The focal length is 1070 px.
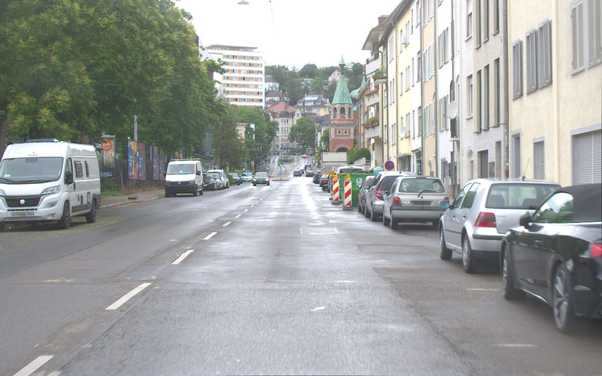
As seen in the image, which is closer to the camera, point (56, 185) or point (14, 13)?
point (56, 185)

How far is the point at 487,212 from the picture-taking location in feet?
51.2

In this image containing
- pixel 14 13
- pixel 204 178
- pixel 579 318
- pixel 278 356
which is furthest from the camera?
pixel 204 178

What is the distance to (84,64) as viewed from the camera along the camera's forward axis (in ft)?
114

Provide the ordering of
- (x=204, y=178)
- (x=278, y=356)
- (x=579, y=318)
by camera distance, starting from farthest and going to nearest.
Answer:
(x=204, y=178)
(x=579, y=318)
(x=278, y=356)

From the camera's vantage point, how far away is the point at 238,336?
384 inches

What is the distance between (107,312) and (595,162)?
61.3 feet

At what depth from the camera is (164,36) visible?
39.6 meters

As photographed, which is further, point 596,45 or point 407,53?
point 407,53

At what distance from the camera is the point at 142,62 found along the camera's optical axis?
4247 cm

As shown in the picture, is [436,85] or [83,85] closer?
[83,85]

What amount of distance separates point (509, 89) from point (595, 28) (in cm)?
1015

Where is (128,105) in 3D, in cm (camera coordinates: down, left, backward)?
(-390, 845, -5331)

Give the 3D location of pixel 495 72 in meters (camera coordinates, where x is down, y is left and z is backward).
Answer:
(-4.13, -7.33, -40.05)

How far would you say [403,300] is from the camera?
1234 cm

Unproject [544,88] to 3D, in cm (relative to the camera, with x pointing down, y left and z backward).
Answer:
(-287, -742, -3243)

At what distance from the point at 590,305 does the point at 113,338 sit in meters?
4.23

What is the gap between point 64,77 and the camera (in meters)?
34.7

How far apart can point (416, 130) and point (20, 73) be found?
3912 cm

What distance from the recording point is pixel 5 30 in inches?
1417

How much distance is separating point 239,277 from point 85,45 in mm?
21835

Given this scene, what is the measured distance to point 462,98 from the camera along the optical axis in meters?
48.1

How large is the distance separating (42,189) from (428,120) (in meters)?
40.0
